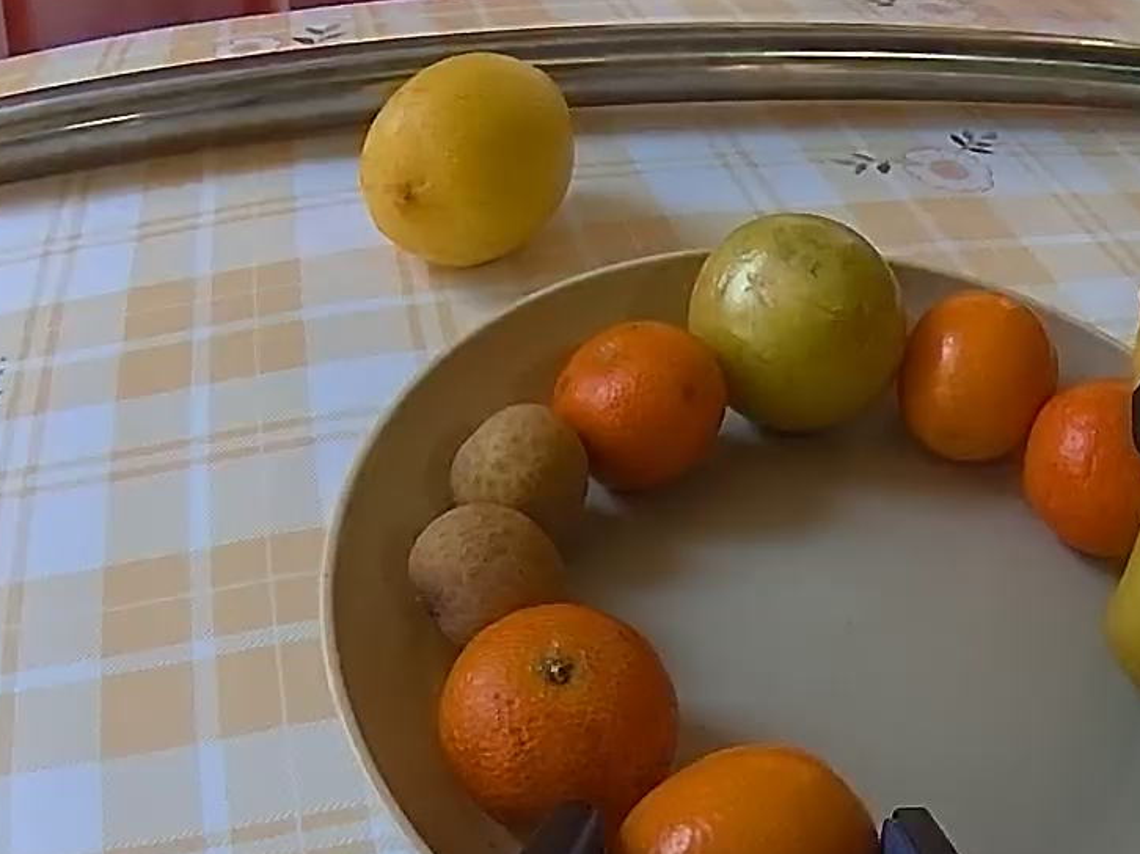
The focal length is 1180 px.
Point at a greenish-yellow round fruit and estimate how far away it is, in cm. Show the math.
Location: (796, 321)
Edge pixels: (748, 222), (855, 418)
Apparent size = sqrt((855 - 748)^2 + (418 - 222)^2) = 223 px
True size: about 4.8 cm
Distance = focal length * true size / apparent size = 1180 * 4.8 / 223 = 25.4 cm
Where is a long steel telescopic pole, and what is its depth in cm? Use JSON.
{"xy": [757, 66], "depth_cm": 37.1}
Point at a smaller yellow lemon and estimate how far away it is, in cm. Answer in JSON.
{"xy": [467, 156], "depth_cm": 26.9}
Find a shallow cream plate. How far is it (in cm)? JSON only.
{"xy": [883, 624], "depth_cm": 23.1}
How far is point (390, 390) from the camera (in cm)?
26.8
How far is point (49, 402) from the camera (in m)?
0.253
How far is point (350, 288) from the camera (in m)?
0.293
